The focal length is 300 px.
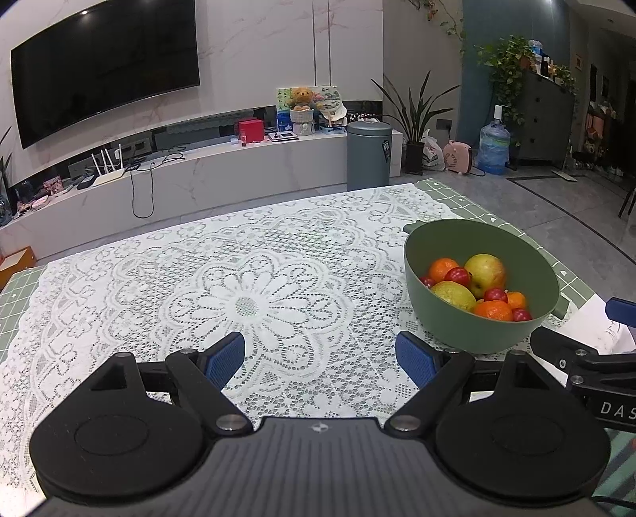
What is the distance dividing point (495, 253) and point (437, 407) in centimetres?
37.7

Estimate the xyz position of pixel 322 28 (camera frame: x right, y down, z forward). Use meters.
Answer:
(0.018, -1.490, 1.416)

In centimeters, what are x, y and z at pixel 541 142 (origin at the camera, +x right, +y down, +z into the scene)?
(218.8, -123.0, 213.4)

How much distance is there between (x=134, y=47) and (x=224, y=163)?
0.92m

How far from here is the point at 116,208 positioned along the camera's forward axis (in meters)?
1.36

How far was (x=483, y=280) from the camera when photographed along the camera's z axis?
328 mm

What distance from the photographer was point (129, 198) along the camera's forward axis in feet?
4.46

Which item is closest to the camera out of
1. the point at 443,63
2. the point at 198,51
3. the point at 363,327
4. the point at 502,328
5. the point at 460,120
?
the point at 502,328

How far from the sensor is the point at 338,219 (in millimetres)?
556

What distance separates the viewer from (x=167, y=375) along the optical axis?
0.09 metres

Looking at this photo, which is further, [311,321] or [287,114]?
[287,114]

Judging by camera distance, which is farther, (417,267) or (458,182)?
(458,182)

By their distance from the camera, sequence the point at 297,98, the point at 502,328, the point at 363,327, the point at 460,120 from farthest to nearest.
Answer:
the point at 460,120 > the point at 297,98 > the point at 363,327 > the point at 502,328

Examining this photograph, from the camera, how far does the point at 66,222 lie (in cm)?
125.2

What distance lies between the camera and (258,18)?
1260 millimetres

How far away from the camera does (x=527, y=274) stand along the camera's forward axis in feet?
1.07

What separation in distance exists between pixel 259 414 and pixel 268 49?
1.85m

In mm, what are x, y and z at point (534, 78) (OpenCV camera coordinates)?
(1936, -1690, 1727)

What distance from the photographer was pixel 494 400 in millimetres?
61

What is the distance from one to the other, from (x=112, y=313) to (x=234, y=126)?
1619mm

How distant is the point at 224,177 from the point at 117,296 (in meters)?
1.27

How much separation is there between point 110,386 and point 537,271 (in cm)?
42.6
